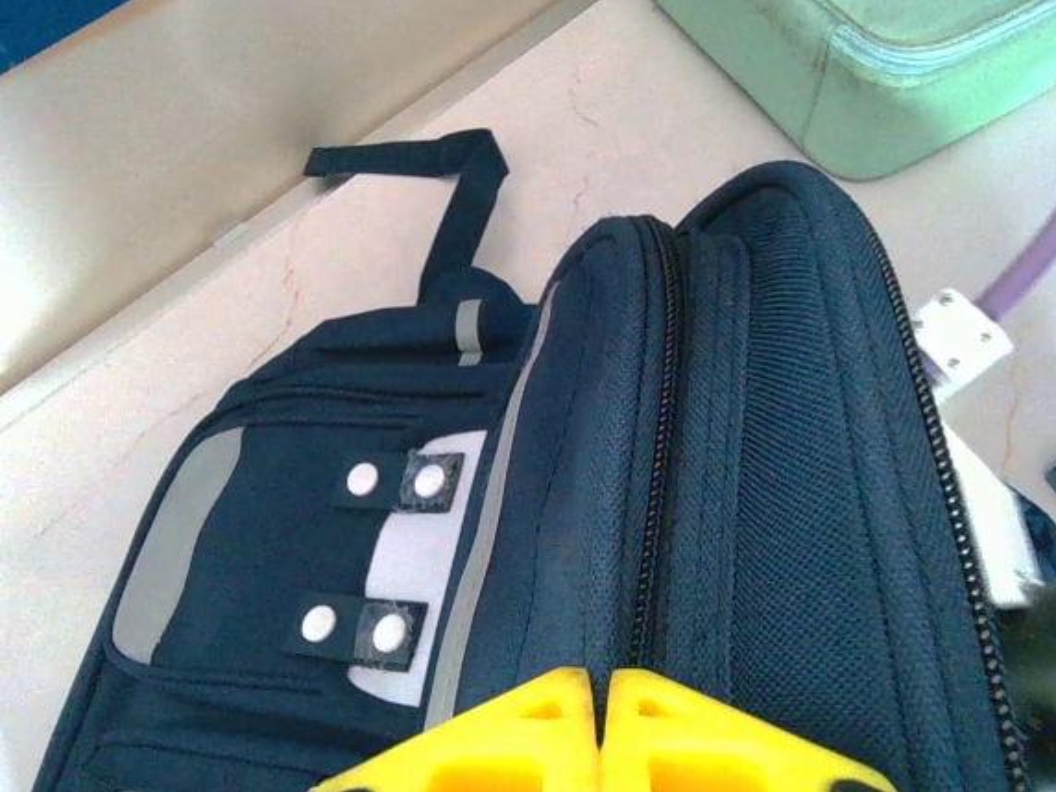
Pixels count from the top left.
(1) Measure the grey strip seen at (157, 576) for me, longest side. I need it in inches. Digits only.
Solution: 3.8
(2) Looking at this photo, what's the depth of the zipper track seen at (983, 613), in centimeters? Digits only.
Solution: 9.4
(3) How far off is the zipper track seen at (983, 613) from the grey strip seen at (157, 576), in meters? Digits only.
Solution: 0.312
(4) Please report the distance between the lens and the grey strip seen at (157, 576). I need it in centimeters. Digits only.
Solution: 30.0
